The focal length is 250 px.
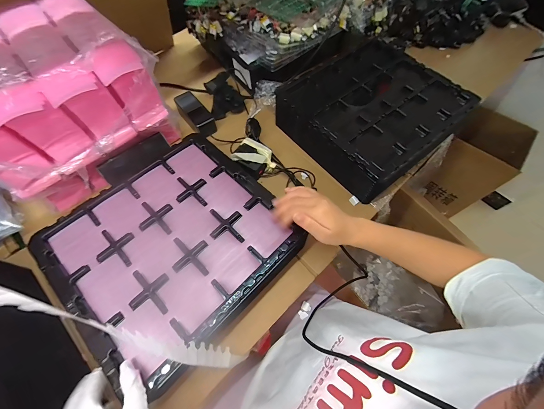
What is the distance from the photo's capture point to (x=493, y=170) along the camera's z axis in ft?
3.13

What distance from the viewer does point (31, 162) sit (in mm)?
436

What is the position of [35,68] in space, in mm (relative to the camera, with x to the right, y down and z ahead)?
(-374, -215, 392)

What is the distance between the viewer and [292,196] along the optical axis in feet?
1.40

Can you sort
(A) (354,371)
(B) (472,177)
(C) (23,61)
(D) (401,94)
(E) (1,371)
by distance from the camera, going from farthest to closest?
(B) (472,177) → (D) (401,94) → (C) (23,61) → (E) (1,371) → (A) (354,371)

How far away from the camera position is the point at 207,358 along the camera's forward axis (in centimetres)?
37.0

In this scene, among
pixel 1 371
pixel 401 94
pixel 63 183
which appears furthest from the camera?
pixel 401 94

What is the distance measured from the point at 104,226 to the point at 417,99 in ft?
2.39

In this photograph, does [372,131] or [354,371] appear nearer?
[354,371]

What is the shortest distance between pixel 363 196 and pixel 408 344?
33.5 cm

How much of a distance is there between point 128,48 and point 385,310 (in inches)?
45.97

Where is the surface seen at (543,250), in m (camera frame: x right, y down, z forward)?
(1.363, 0.233, 1.246)

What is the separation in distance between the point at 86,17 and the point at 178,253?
47.0 cm

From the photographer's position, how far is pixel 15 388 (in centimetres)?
34.6

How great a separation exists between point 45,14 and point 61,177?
0.982ft

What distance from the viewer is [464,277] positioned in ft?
1.18

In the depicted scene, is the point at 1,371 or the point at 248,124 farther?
the point at 248,124

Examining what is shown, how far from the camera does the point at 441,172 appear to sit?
3.705ft

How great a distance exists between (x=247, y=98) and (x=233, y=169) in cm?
29.6

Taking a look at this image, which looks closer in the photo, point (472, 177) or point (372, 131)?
point (372, 131)

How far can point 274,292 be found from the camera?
478mm

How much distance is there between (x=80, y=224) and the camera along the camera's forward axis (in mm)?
452

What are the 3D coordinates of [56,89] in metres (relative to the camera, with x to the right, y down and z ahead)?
(-0.332, -0.178, 0.383)
